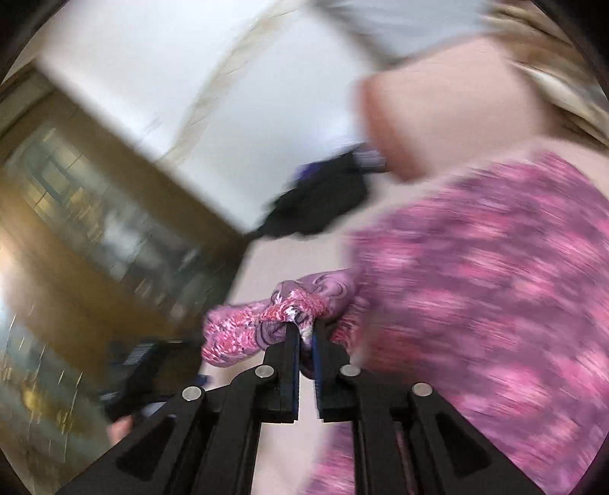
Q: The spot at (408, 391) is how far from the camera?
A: The spot at (408, 391) sits about 6.4 cm away.
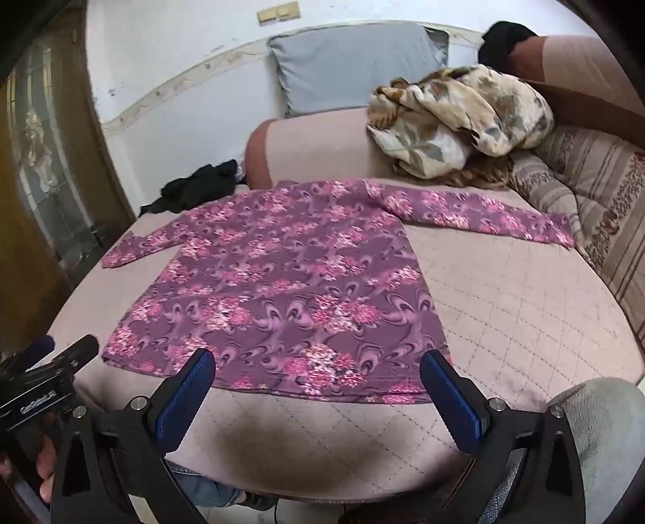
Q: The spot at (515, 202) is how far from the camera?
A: The spot at (515, 202) sits about 42.3 cm away.
